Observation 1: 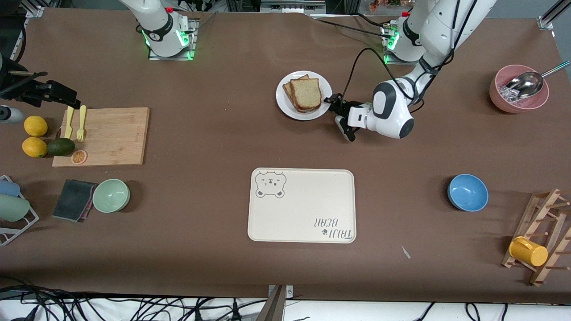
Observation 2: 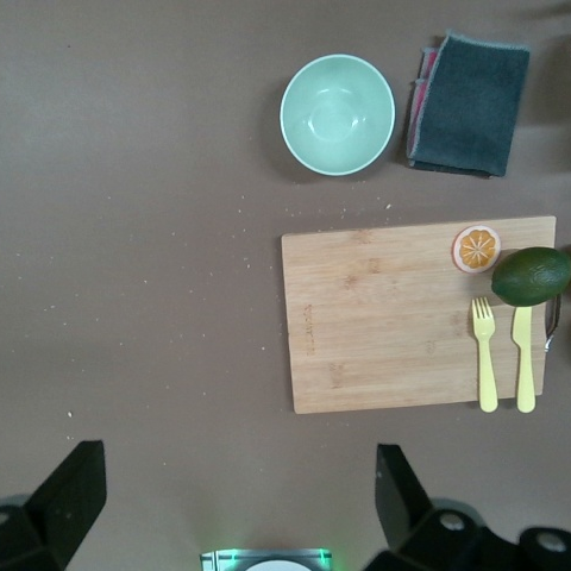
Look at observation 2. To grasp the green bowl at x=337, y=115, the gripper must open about 120 millimeters.
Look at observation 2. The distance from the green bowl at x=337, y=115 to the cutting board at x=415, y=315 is 259 millimeters.
